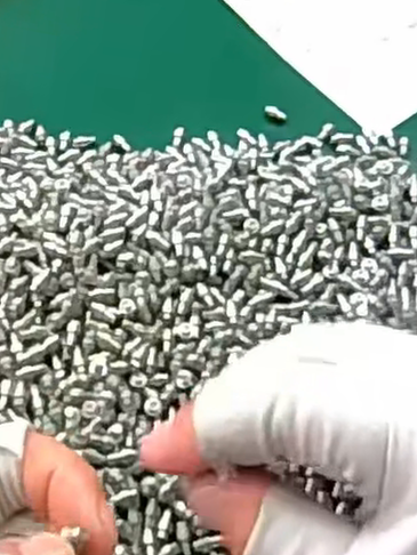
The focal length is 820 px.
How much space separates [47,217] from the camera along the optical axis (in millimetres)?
307

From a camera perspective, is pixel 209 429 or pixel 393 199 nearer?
pixel 209 429

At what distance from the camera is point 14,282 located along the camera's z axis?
0.292 metres

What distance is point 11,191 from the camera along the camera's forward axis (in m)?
0.318

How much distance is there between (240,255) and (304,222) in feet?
0.094

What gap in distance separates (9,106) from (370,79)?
16.4 centimetres

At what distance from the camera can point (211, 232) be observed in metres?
0.312

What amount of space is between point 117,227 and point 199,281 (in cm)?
3.6

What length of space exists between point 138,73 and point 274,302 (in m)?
0.130

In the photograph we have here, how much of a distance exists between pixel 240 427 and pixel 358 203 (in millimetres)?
150

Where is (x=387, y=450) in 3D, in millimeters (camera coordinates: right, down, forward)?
(39, 37, 191)

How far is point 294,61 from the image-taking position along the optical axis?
376 mm

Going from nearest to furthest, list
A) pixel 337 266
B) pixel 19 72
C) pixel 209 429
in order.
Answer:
1. pixel 209 429
2. pixel 337 266
3. pixel 19 72

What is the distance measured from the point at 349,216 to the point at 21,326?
13.0cm

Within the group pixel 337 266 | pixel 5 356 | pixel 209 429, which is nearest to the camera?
pixel 209 429

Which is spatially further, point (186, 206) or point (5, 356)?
point (186, 206)

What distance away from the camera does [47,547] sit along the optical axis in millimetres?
198

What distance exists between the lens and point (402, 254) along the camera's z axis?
31.9 centimetres

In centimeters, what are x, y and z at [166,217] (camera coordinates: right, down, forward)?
(-1.6, -2.3, 31.2)

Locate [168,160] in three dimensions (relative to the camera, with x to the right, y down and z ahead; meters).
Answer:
(-0.016, -0.048, 0.336)

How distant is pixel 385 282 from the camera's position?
313 mm

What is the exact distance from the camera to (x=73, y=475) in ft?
0.699
